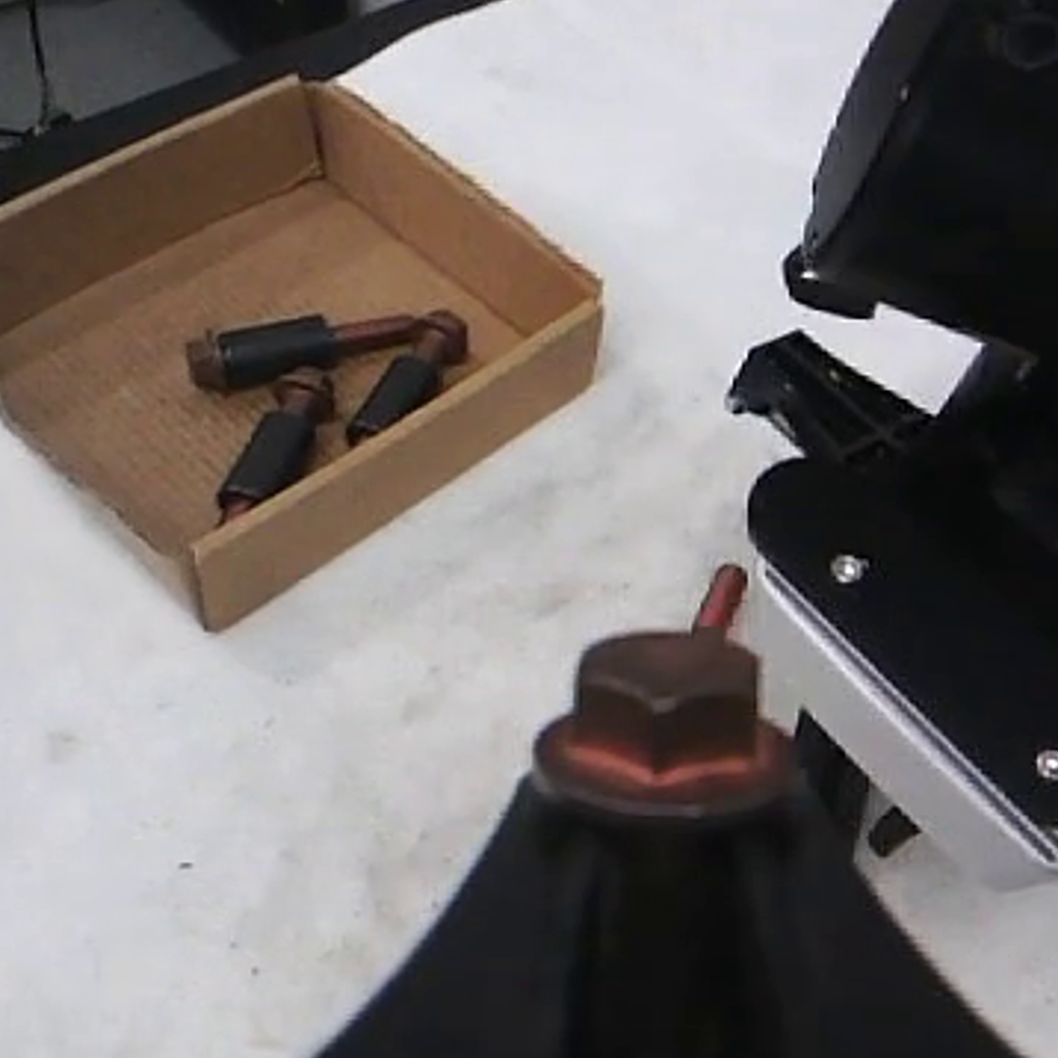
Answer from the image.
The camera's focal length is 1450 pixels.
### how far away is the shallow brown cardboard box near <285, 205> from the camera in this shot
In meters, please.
~0.531 meters

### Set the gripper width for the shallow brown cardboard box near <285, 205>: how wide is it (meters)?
~0.161 meters

